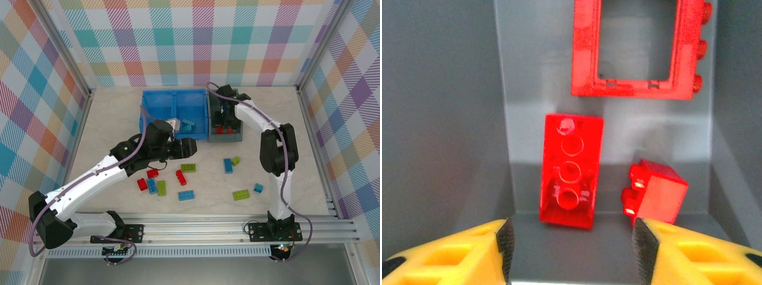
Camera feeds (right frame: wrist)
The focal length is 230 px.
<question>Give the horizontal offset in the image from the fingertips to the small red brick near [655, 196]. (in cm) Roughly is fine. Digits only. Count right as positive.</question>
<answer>4</answer>
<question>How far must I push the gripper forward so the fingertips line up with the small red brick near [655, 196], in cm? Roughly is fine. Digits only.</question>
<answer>3</answer>
